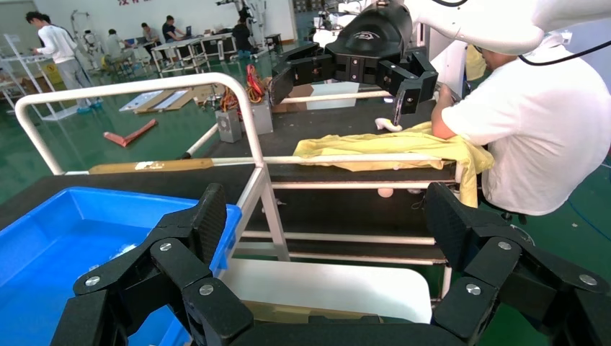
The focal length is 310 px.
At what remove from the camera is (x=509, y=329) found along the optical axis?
1.348 metres

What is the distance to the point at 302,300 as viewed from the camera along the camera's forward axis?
720 millimetres

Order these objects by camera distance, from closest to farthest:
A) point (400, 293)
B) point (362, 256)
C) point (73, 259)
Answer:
1. point (73, 259)
2. point (400, 293)
3. point (362, 256)

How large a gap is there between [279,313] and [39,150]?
0.835 m

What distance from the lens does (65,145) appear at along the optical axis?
405.6 centimetres

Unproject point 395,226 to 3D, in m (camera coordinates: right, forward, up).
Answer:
(0.414, 1.461, -0.233)

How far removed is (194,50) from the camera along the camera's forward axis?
5.828m

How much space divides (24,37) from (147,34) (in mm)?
1941

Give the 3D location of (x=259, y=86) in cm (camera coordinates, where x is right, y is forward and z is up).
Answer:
(-22.8, 153.8, 44.5)

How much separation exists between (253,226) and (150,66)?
6.092 m

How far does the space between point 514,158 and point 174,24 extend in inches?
267.30

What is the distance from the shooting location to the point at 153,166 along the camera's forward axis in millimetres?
870

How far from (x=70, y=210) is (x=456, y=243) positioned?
69.4 cm

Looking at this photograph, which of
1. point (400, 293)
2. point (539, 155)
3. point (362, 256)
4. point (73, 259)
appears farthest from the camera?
point (362, 256)

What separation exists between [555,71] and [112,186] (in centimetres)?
119.6

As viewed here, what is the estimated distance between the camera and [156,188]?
0.764m

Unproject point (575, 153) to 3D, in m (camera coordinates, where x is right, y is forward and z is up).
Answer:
(0.771, 0.889, 0.066)

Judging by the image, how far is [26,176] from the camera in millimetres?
3332

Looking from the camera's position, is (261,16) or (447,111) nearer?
(447,111)

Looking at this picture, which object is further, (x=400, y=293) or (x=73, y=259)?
(x=400, y=293)

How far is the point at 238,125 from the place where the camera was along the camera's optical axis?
5.037ft

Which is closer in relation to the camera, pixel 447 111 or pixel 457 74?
pixel 447 111

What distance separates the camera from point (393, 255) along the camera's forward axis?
4.439 feet
